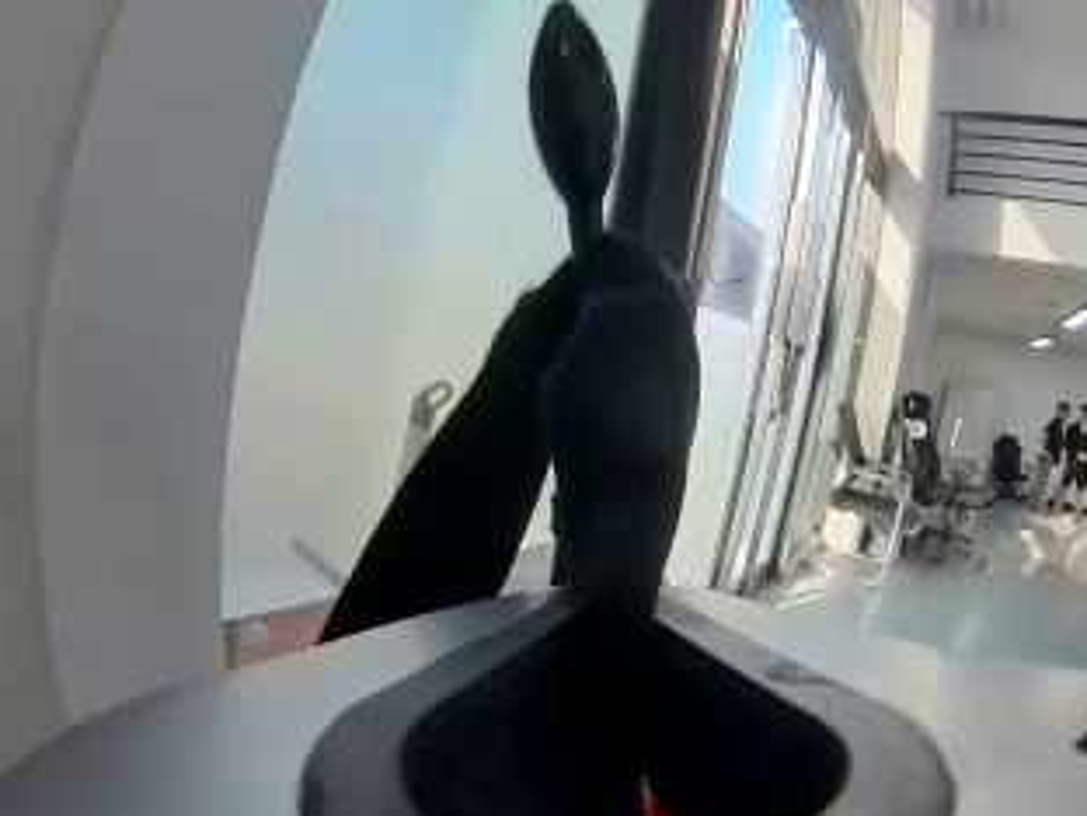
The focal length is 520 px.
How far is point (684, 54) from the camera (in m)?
0.140
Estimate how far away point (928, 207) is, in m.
3.303
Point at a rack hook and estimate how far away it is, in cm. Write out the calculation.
Pixel: (569, 88)
Opposite edges: (531, 131), (617, 121)
Size in pixels = √((617 - 531)² + (131 - 121)²) = 87 px
Real size ≈ 1.9 cm
Depth = focal length · real size / size in pixels = 520 · 1.9 / 87 = 11.4 cm
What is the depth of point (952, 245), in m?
3.869
